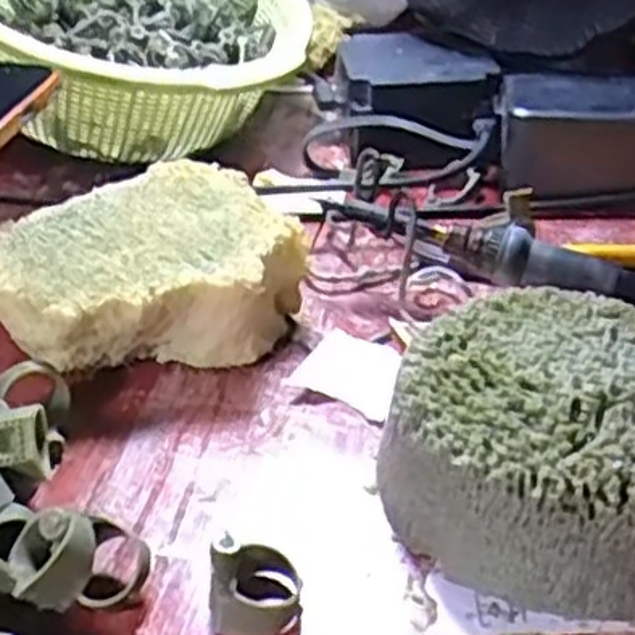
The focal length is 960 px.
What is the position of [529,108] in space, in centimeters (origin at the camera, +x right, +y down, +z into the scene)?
(9.7, -9.6, 44.1)

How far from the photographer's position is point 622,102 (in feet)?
1.45

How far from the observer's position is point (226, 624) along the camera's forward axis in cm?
26.8

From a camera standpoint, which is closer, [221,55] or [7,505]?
[7,505]

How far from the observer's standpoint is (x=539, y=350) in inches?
11.67

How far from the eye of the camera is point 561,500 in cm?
25.5

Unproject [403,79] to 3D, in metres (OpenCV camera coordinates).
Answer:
(0.043, -0.119, 0.479)

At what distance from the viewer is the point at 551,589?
0.27 metres

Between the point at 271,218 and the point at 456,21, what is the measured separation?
0.20 m

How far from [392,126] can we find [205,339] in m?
0.18

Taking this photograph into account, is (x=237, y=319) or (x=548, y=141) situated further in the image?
(x=548, y=141)

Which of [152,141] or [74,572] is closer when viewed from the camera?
[74,572]

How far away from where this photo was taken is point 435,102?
48.0cm

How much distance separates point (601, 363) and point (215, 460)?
0.426 feet

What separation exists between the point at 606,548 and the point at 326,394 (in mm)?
125

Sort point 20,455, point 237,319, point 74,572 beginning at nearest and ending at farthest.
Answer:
point 74,572, point 20,455, point 237,319

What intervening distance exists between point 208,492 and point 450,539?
8.2 cm

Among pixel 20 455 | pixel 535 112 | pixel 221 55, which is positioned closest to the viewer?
pixel 20 455

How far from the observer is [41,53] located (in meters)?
0.42

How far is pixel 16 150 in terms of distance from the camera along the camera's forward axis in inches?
20.58

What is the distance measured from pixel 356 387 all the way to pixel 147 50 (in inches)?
9.64

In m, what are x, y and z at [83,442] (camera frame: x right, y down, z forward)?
(-0.081, 0.043, 0.331)

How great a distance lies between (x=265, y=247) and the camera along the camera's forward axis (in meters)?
0.36
